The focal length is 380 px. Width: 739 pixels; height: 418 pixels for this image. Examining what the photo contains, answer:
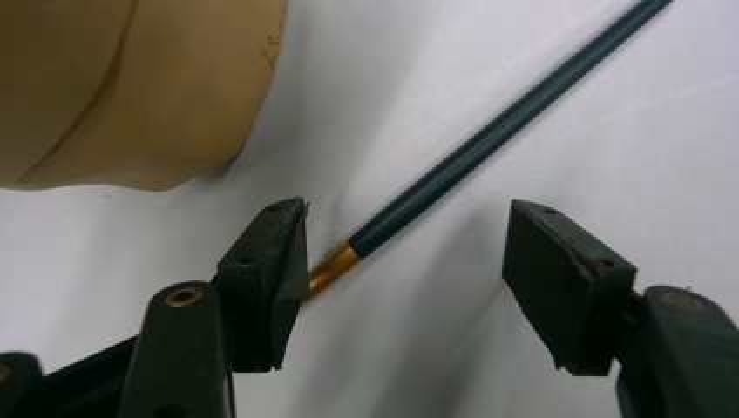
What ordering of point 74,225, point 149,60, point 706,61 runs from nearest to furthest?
point 149,60
point 706,61
point 74,225

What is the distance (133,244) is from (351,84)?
86 millimetres

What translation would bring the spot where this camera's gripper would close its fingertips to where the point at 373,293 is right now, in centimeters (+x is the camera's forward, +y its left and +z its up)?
(0.1, 0.8, -1.8)

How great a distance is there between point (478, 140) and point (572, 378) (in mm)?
76

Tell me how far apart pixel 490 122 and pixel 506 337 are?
63 mm

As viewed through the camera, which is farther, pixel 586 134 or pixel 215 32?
pixel 586 134

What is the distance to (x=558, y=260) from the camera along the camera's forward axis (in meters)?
0.067

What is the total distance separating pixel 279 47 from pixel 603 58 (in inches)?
3.53

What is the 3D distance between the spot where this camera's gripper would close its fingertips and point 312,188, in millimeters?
30

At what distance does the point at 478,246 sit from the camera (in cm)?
11.1

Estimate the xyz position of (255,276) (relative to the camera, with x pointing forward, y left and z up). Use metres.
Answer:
(0.064, 0.019, -0.011)

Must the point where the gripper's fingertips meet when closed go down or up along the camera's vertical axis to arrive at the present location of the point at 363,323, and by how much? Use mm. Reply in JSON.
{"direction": "down", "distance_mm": 27}

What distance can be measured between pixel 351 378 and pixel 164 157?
83mm

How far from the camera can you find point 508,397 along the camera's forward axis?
11.4 centimetres

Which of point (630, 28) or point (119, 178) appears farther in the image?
point (630, 28)

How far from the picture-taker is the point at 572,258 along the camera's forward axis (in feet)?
0.207

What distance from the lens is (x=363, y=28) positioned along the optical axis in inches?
4.29

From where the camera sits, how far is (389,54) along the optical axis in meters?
0.109

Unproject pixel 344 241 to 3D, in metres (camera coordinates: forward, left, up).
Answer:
(0.114, 0.008, -0.010)

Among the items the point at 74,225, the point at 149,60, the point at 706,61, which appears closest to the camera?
the point at 149,60

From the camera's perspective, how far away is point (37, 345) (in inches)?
5.00

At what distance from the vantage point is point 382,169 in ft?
0.366

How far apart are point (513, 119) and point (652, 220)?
0.049 m

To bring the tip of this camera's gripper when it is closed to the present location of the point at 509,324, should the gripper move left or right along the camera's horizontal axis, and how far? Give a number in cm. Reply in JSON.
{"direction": "right", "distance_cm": 3.2}

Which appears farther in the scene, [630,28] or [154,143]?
[630,28]

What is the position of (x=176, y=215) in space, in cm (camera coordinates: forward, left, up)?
(11.9, 6.1, -0.2)

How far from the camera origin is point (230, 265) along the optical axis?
6.4cm
